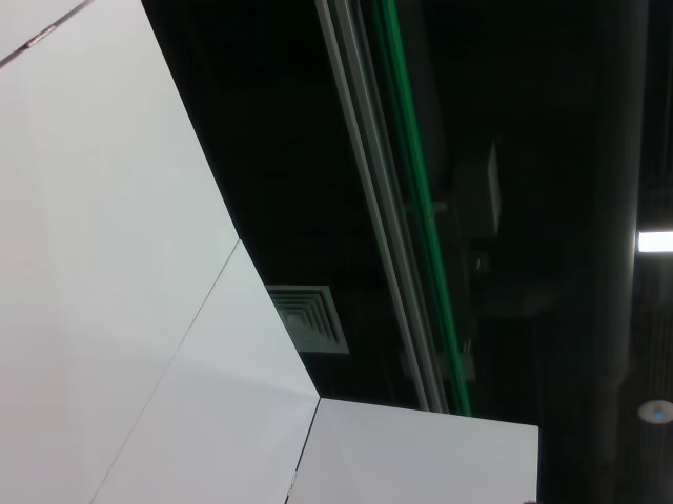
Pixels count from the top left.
| Euclidean distance the surface at <300, 97> to the surface at <287, 343> | 60.1 inches |
| depth at the surface at <23, 471> | 23.8 inches |
| larger camera distance the surface at <475, 285> or the surface at <287, 343> | The surface at <475, 285> |
| distance the surface at <561, 342> to the surface at <208, 226> | 111.5 inches |
